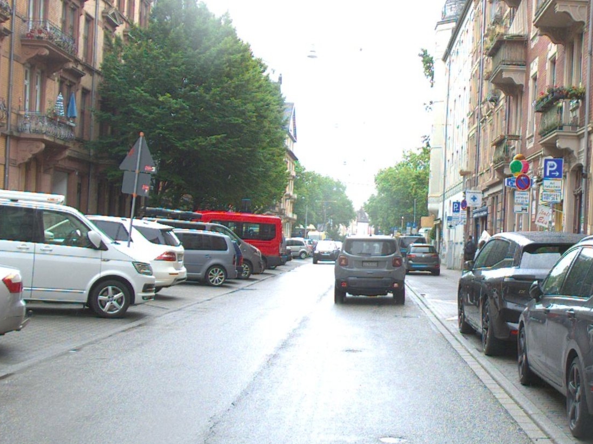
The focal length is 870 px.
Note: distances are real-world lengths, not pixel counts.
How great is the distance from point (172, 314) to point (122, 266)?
1831mm

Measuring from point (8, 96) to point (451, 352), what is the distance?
1095 inches

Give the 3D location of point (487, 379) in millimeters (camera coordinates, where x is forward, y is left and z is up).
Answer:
(9706, -2153, -1709)

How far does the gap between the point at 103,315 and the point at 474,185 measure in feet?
108

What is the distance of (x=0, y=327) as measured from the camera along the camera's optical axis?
1105 centimetres

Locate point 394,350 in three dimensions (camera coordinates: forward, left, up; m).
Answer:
(12.24, -1.38, -1.74)

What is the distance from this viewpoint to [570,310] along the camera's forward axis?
725 cm

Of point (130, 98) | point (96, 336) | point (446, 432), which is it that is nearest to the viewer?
point (446, 432)

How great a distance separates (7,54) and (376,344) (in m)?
26.8

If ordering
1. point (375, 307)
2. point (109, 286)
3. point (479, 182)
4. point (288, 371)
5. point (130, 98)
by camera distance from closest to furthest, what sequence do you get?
point (288, 371), point (109, 286), point (375, 307), point (130, 98), point (479, 182)

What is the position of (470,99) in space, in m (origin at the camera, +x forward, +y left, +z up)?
(49.58, -9.99, 6.71)

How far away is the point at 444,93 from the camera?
70.1 meters

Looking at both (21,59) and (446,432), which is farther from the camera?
(21,59)

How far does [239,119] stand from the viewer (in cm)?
4132

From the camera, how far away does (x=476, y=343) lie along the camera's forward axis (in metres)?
13.1

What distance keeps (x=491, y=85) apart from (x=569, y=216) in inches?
601

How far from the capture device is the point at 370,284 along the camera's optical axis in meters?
21.0

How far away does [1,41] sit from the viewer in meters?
34.8

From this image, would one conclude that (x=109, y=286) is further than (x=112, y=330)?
Yes

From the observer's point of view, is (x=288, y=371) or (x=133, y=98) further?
(x=133, y=98)

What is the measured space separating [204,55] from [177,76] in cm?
226

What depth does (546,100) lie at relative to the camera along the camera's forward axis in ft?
80.0

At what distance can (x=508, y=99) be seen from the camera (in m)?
36.3
